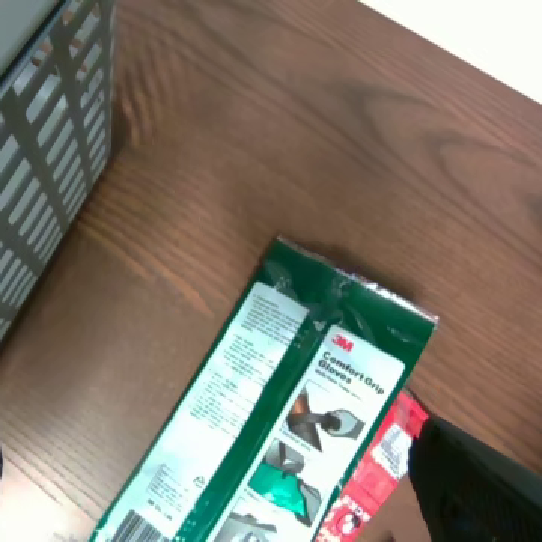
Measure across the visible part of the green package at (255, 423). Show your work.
True span ~ 13.3 cm
Endpoints: (190, 383), (347, 480)
Span in pixels = sqrt((347 - 190)**2 + (480 - 383)**2) = 185 px
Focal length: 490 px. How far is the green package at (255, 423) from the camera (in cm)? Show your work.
Depth = focal length * true span / span in pixels = 490 * 13.3 / 185 = 35.2 cm
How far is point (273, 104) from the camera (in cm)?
45.4
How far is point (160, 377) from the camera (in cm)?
39.5
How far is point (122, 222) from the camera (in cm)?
41.9
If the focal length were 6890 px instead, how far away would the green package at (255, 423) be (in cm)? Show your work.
Depth = focal length * true span / span in pixels = 6890 * 13.3 / 185 = 495.3 cm
